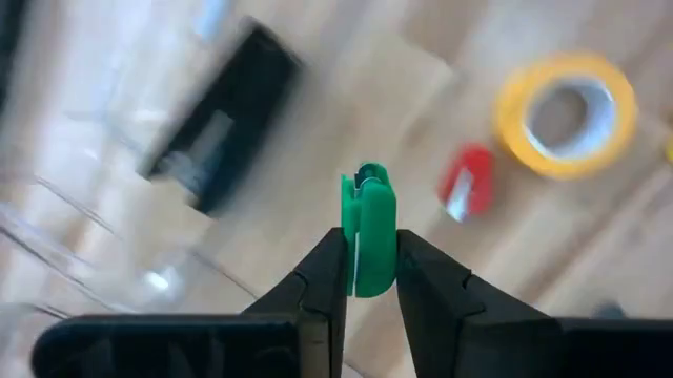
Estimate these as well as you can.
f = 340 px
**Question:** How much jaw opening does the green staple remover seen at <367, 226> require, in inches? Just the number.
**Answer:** 0.6

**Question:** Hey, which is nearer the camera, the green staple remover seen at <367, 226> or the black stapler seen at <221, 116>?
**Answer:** green staple remover

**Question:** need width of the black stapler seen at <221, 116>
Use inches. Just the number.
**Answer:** 1.8

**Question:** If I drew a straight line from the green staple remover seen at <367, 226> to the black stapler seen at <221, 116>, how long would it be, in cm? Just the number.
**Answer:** 14.7

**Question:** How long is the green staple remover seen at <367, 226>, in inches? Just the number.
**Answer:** 1.6

